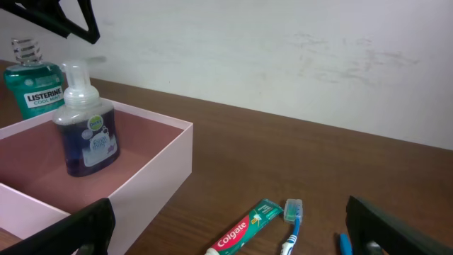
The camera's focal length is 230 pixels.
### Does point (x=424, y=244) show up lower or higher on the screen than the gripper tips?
Lower.

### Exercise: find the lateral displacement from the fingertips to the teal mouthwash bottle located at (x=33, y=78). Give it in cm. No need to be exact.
Left: 31 cm.

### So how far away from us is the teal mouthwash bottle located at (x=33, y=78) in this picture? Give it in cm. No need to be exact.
About 36 cm.

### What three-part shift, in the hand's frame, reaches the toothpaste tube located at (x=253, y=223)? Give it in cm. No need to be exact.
Right: 4 cm, down: 16 cm, forward: 14 cm.

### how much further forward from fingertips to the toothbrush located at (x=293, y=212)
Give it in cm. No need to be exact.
About 16 cm.

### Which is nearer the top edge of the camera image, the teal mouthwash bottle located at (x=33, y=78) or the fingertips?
The teal mouthwash bottle located at (x=33, y=78).

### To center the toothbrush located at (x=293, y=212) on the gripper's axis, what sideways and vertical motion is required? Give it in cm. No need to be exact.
Right: 9 cm, down: 16 cm.

